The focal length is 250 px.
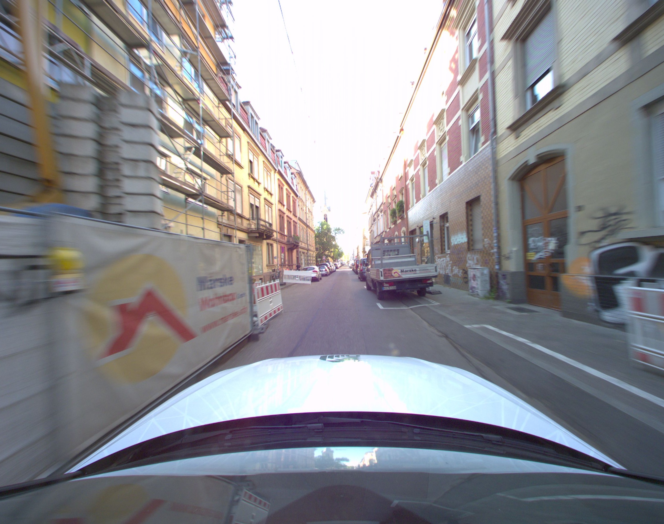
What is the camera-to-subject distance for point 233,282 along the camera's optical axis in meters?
4.50

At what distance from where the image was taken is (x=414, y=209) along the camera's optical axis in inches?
709

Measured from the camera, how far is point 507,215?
7692 millimetres

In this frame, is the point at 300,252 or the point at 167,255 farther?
the point at 300,252

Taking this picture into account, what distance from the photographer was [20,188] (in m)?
3.90

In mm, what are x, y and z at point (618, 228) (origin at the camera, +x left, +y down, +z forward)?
(-5143, -572, 4528)

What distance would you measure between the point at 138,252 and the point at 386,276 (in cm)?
749

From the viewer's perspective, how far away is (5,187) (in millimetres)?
3731

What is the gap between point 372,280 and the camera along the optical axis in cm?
1181

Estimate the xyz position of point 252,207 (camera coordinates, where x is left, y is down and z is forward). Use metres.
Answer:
(6.48, -4.08, 19.24)

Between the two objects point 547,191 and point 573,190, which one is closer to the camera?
point 573,190

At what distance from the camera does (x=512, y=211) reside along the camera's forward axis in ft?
24.7

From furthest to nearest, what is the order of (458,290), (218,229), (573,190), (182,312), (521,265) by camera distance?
1. (218,229)
2. (458,290)
3. (521,265)
4. (573,190)
5. (182,312)

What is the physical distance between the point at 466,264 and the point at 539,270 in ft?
11.8

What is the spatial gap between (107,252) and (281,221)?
84.7 feet

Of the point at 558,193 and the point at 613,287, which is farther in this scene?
the point at 558,193

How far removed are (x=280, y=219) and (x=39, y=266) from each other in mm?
26291

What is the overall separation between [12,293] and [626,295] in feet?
19.3

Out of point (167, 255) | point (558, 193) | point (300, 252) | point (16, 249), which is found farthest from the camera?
point (300, 252)

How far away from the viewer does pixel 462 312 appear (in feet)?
21.8

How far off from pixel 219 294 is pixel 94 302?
6.56 ft

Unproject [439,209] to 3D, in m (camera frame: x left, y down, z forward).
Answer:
(-5.46, -2.64, 13.16)

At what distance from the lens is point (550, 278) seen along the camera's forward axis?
6468mm
